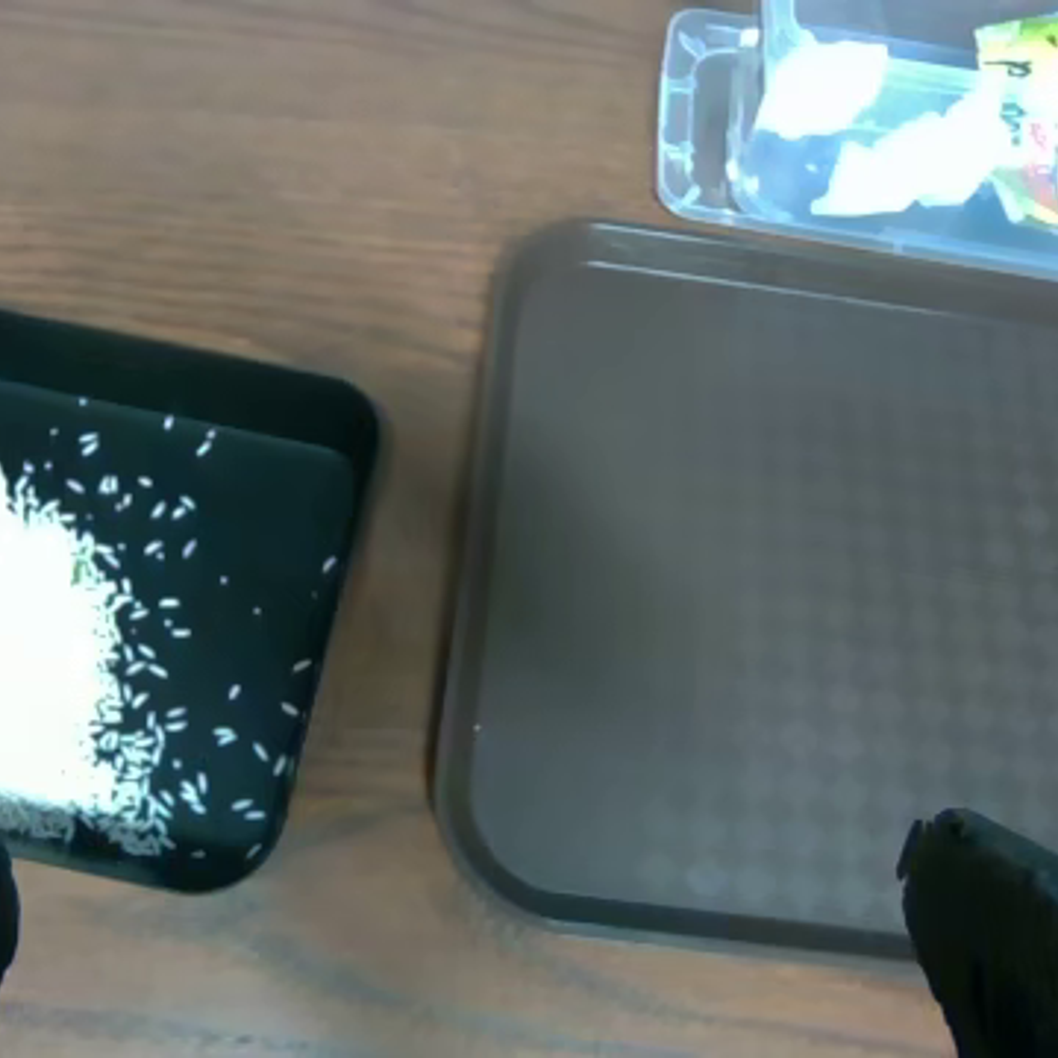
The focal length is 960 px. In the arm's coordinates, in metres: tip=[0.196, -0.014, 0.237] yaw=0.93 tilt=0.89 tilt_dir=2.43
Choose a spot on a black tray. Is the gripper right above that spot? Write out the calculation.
Black tray: pixel (36, 333)
Spot straight below the gripper: (384, 938)
Error right in the picture ≈ -0.141 m
Error up in the picture ≈ 0.211 m
Picture right, in the arm's axes = (cos(yaw), sin(yaw)) = (cos(0.93), sin(0.93)) = (0.598, 0.802)
Picture up, in the arm's axes = (-sin(yaw), cos(yaw)) = (-0.802, 0.598)
Move = error right × picture right + error up × picture up = -0.141 × (0.598, 0.802) + 0.211 × (-0.802, 0.598) = (-0.254, 0.013) m
Goal = tip + move = (0.196, -0.014) + (-0.254, 0.013) = (-0.058, -0.001) m
Length of the move = √((-0.254)² + 0.013²) = 0.254 m
Lined up (within 0.02 m)? 0.254 ≥ 0.02, so no
